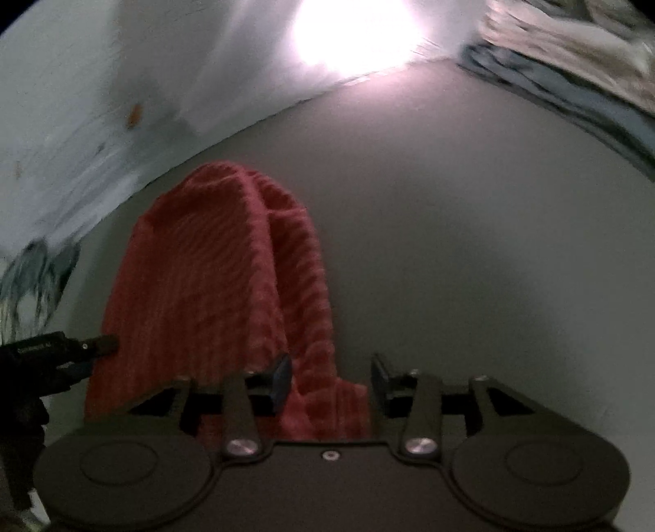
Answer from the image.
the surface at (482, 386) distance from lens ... 3.1 inches
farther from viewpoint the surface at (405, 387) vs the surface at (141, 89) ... The surface at (141, 89)
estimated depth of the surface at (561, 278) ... 6.4 inches
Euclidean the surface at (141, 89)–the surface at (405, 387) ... 25.3 inches
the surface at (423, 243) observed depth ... 8.8 inches
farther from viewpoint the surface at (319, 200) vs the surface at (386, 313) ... The surface at (319, 200)
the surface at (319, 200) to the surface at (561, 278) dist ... 9.2 inches
